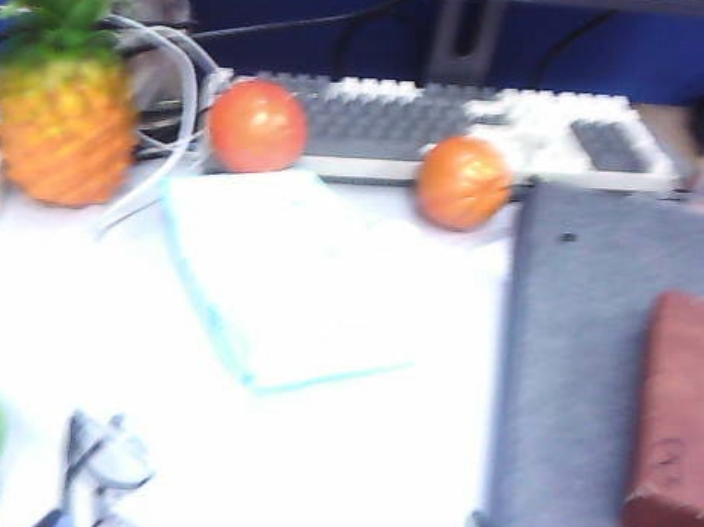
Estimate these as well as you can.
[request] the point at (516, 110) further than 1000 millimeters from cam
[reply] no
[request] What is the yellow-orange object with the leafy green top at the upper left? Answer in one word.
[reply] Pineapple
[request] What's the depth to the point at (154, 104)?
[reply] 595 millimeters
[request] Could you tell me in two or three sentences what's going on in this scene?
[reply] A bright white desk holds a pineapple, a round red-orange item and an orange one, with a grey and white keyboard and some cables behind them. A pale cloth or sheet with a light blue edge lies in the middle, and a grey case-like object with a reddish-brown item on it sits on the right. The picture is blurry and washed out in the center.
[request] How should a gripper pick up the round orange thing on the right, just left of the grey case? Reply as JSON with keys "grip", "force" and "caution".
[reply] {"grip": "from above, with fingers on opposite sides", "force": "gentle", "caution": "it may roll, and there are objects close behind and to the right"}
